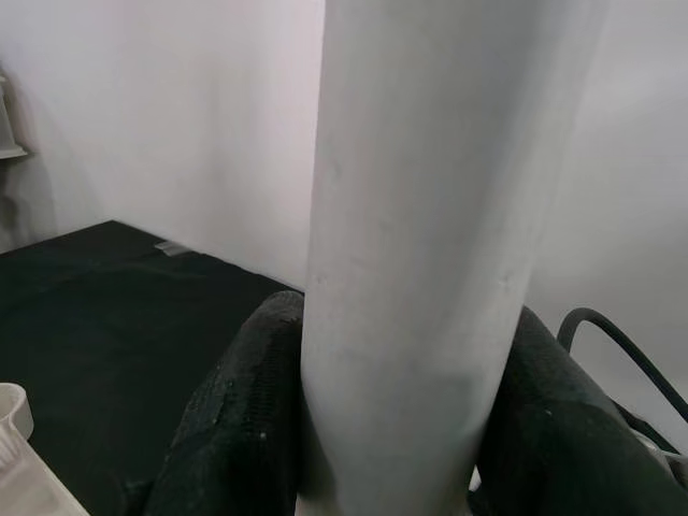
[INFO] the spot at [452, 174] compared to the spot at [31, 214], nearer: spot at [452, 174]
[INFO] Distance (the spot at [90, 233], the spot at [452, 174]) (centimetres): 76.7
[INFO] depth at the spot at [358, 449] (centimetres): 6.4
[INFO] straight-line distance the spot at [409, 477] to the spot at [31, 214] (centimetres): 108.8
[INFO] line length the spot at [412, 124] to the spot at [532, 471] (centimetres): 4.7
[INFO] closest to lens, the spot at [90, 233] or the spot at [409, 477]: spot at [409, 477]
[INFO] the spot at [532, 471] camera range (centimetres): 5.9
